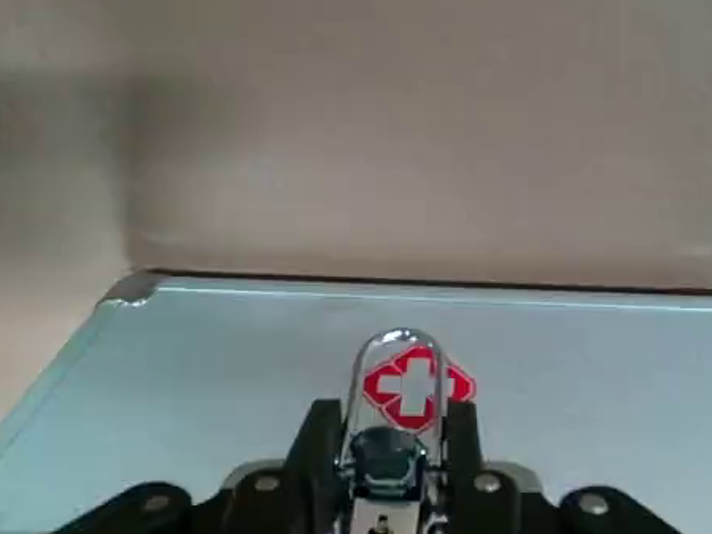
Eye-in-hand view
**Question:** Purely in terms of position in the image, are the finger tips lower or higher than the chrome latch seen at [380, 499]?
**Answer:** higher

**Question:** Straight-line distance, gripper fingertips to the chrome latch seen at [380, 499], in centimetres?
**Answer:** about 1.8cm

